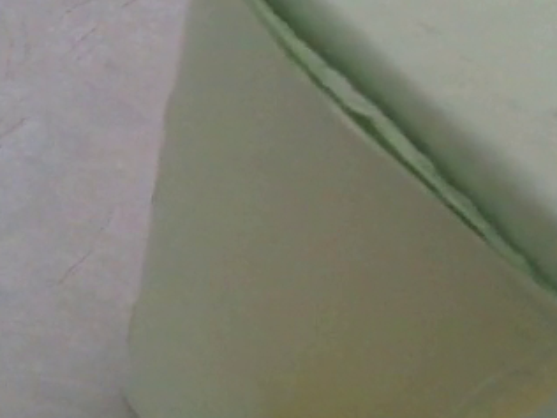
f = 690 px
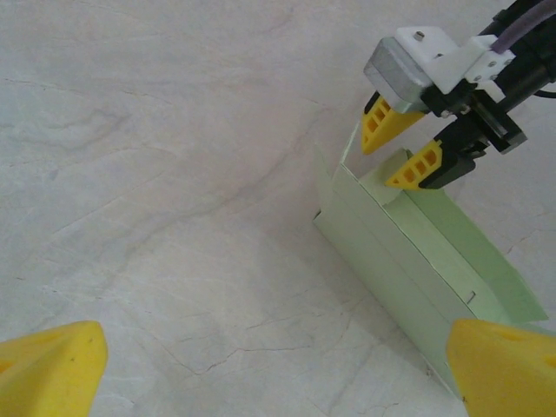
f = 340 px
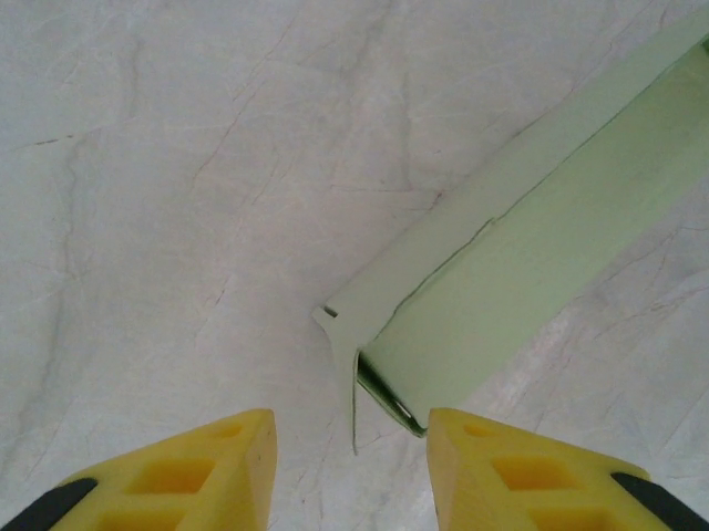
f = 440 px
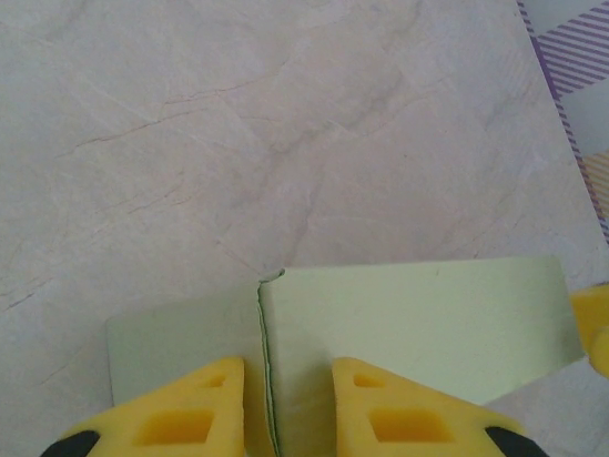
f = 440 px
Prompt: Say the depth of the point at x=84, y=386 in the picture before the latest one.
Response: 0.210 m.

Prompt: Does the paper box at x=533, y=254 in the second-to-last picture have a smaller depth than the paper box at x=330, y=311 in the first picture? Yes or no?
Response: No.

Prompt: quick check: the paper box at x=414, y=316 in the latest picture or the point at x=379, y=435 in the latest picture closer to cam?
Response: The point at x=379, y=435 in the latest picture.

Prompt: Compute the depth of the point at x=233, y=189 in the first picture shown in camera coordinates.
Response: 0.065 m.

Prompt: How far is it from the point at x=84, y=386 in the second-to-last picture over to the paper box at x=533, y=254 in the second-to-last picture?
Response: 0.239 m.

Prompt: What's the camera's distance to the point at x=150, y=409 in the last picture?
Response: 0.069 m.

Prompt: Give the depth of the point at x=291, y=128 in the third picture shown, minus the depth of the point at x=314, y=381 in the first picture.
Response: 0.156 m.

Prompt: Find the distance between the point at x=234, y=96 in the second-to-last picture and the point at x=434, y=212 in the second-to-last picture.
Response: 0.121 m.

